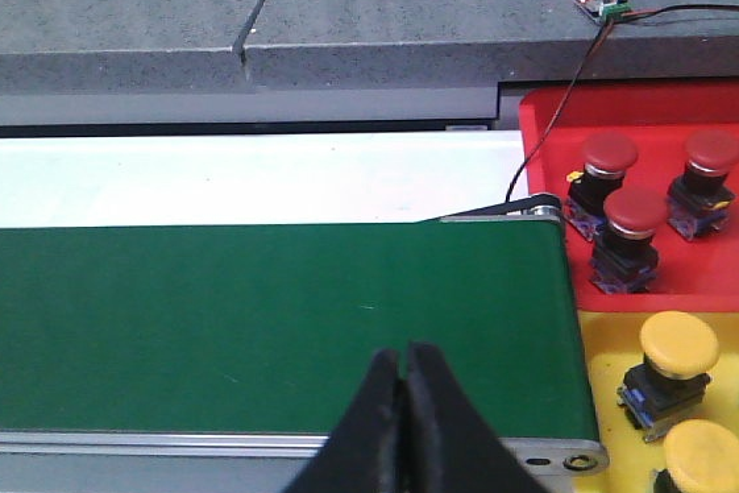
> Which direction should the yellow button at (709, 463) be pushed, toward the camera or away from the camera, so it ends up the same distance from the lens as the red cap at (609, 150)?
Away from the camera
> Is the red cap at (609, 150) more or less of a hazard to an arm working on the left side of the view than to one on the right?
Less
